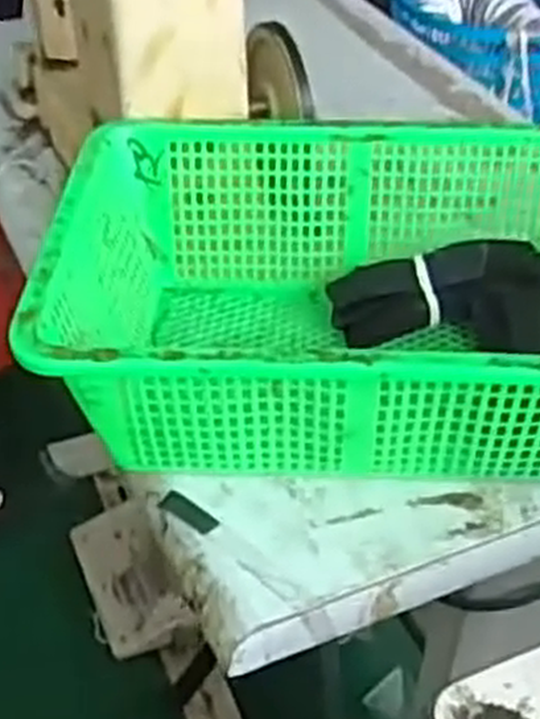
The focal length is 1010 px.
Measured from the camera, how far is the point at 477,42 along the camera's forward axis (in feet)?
8.356

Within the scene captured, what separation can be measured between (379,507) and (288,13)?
0.797 meters

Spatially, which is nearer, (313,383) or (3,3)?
(313,383)

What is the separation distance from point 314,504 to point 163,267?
0.262 metres

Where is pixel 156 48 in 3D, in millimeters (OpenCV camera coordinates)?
(-82, -225, 759)

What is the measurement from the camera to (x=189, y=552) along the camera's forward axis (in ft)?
2.006

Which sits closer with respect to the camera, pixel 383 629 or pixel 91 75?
pixel 91 75

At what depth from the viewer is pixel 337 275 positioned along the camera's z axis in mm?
802

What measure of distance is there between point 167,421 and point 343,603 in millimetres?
150

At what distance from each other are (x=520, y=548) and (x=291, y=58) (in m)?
0.448

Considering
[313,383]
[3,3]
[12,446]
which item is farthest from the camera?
[12,446]

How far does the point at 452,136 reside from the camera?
756 mm

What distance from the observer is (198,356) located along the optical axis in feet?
1.797

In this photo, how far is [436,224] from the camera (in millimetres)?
796

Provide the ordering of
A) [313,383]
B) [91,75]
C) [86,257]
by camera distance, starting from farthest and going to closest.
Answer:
[91,75] > [86,257] > [313,383]

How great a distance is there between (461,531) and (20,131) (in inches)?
26.05

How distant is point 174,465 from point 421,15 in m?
2.263

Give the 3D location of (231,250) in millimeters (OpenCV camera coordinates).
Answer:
(-30, -85, 801)

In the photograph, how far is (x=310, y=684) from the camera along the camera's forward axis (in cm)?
147.7

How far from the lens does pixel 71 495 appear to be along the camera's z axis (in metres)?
1.605

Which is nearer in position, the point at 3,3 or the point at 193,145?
the point at 193,145

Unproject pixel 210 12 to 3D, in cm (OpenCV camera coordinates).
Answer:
(-4.3, -25.1, 76.3)

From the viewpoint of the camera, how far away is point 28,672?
141.3 cm
